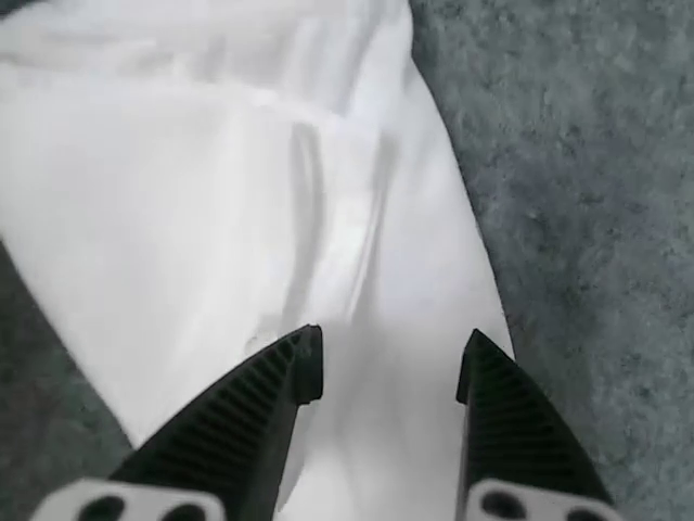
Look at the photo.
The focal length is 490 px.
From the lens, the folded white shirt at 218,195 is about 13.8 cm away.
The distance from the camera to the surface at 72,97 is 13.5 cm.
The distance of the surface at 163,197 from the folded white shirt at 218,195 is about 1.5 cm.
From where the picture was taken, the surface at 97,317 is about 14.2 cm away.
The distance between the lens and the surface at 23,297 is 14.3 cm.
